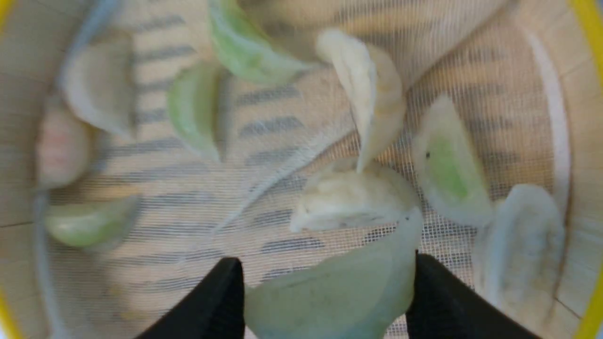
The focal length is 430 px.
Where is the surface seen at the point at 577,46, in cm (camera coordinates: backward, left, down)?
(-14.4, -8.9, -4.4)

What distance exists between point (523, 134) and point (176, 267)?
0.16 meters

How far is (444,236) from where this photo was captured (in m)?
0.17

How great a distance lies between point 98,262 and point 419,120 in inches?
6.53

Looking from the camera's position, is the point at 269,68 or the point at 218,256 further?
the point at 218,256

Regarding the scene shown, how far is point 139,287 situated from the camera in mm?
210

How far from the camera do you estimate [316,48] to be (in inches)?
6.78

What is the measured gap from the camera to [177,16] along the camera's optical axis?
0.612 feet

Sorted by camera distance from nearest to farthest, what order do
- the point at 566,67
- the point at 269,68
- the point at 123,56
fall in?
the point at 566,67 → the point at 269,68 → the point at 123,56

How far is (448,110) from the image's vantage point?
0.524ft

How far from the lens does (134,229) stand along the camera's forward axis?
8.18 inches

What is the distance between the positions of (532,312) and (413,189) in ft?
0.20

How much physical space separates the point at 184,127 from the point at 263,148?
36 millimetres

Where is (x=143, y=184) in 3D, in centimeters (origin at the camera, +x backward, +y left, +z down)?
(-20.5, 8.0, 0.3)

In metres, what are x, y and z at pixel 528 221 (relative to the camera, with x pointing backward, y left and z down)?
(-0.155, -0.079, 0.016)

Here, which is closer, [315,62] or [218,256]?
[315,62]

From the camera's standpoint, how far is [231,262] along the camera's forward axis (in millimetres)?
111

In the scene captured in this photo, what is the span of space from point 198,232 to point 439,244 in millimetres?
109

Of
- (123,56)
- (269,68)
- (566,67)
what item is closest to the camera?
(566,67)

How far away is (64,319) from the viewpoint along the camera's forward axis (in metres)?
0.20

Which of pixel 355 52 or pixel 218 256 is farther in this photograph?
pixel 218 256

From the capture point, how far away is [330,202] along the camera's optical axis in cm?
16.5

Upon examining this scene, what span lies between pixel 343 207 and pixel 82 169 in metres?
0.13
